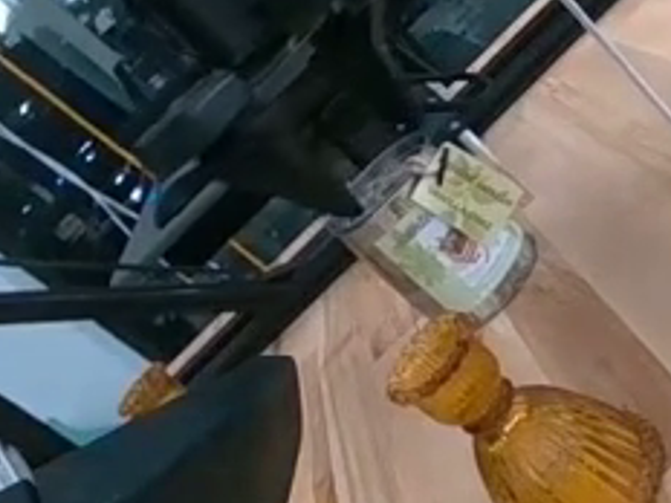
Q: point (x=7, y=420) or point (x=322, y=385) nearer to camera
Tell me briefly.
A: Point (x=322, y=385) is the nearer one.
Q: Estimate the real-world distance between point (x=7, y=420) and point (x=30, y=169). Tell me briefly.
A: Roughly 302.8 centimeters in a straight line.
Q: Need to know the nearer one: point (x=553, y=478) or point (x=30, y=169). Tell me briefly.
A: Point (x=553, y=478) sits closer.
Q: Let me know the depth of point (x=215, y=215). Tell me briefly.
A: Close to 117.2 centimeters.
